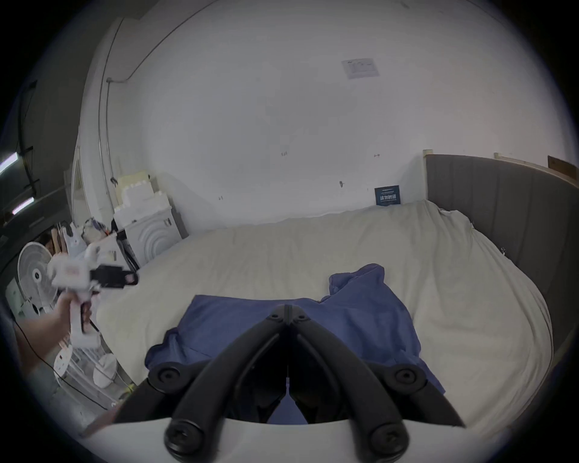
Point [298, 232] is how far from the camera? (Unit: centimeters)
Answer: 89.4 centimeters
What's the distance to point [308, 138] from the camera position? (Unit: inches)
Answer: 40.2 inches
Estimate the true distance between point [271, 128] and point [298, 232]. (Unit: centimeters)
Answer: 75.6 centimeters
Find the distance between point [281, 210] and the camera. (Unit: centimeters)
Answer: 126.8 centimeters
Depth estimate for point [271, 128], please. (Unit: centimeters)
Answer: 104.8 centimeters
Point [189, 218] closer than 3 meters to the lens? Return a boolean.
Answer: true
